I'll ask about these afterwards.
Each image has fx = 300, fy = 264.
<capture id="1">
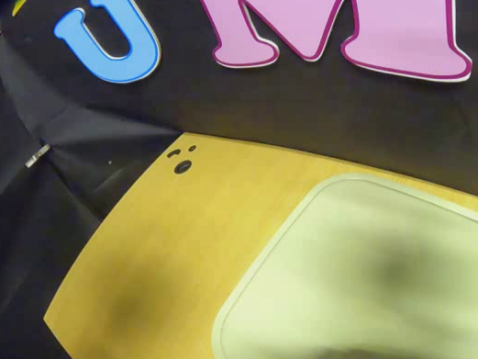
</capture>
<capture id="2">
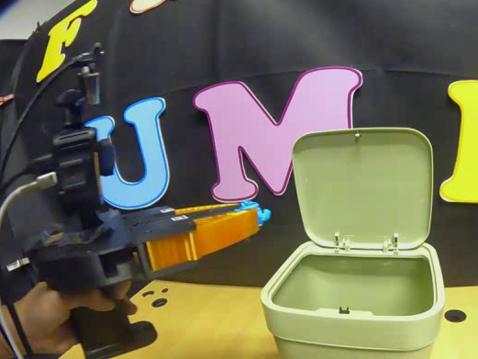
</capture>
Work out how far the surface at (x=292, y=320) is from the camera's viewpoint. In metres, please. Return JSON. {"estimate_m": 0.251}
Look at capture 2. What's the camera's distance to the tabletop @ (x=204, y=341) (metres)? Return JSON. {"estimate_m": 0.589}
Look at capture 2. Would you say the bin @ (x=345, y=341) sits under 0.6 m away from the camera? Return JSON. {"estimate": true}
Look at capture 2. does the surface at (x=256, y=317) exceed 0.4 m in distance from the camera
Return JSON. {"estimate": true}
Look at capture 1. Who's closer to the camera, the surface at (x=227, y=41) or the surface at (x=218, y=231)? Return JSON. {"estimate": "surface at (x=227, y=41)"}
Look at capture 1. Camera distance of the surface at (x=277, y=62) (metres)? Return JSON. {"estimate_m": 0.387}
